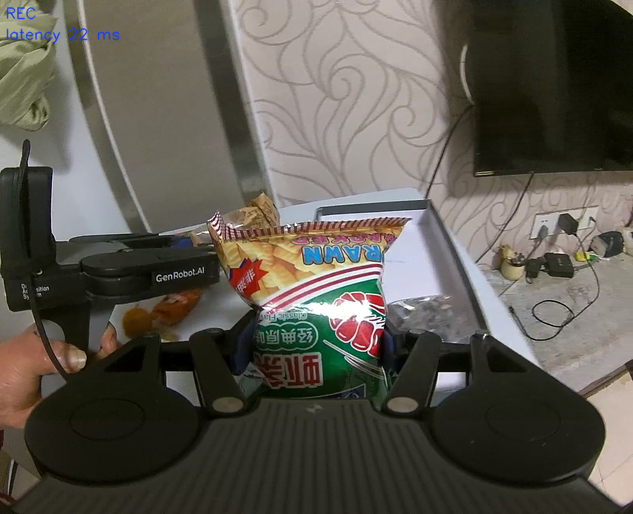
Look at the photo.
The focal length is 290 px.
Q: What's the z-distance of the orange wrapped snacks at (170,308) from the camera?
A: Its depth is about 33.2 cm.
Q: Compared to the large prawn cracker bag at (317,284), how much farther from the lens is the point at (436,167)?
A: About 52.1 cm further away.
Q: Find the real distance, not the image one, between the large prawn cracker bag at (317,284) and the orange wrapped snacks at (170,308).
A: roughly 28.8 cm
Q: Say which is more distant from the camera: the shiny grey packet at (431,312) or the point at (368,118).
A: Probably the point at (368,118).
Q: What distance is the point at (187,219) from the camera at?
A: Roughly 65.0 cm.
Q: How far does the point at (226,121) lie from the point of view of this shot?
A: Roughly 52.3 cm from the viewpoint.
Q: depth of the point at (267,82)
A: It's about 53.1 cm away.
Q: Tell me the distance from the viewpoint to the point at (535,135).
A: I'd estimate 49.2 cm.
